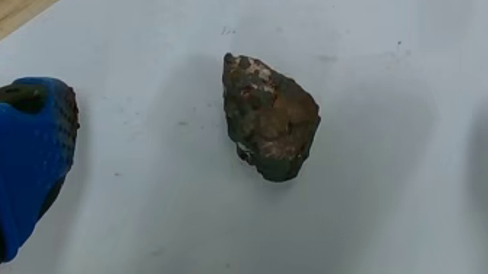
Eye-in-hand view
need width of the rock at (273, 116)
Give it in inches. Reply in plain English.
The rock at (273, 116) is approximately 0.8 in in width.
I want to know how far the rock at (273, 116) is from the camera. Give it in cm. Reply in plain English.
The distance between the lens and the rock at (273, 116) is 11.3 cm.
